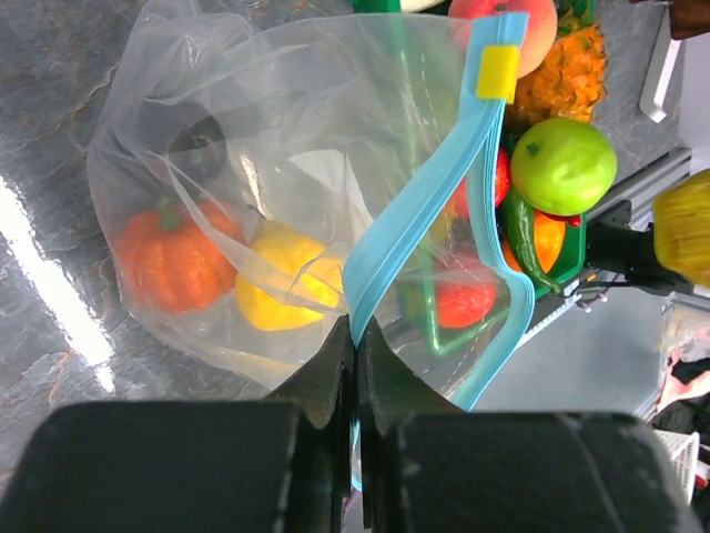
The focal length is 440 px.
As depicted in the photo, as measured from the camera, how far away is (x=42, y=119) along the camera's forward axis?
10.09 inches

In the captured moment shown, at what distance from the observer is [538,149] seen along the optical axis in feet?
1.135

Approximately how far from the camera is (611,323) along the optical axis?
2.412 feet

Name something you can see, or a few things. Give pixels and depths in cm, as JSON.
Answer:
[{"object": "orange pumpkin", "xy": [176, 253], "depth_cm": 27.0}]

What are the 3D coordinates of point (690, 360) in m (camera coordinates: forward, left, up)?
(0.939, -0.719, -0.201)

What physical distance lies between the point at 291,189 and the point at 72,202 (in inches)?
5.47

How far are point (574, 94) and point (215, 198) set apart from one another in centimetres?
30.7

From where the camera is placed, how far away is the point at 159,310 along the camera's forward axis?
0.303 metres

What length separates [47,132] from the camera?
0.259 m

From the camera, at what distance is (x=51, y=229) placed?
0.893 ft

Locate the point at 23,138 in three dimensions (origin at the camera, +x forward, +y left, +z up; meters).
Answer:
(0.254, 0.199, 0.077)

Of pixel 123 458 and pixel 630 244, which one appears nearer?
pixel 123 458

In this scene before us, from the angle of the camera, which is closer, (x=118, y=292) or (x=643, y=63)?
(x=118, y=292)

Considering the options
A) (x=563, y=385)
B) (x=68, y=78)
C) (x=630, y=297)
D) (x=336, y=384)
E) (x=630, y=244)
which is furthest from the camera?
(x=630, y=297)

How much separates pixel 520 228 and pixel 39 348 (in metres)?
0.406

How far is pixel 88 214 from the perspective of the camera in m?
0.281

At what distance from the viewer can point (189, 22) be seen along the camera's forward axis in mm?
285

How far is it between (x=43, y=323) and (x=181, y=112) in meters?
0.166
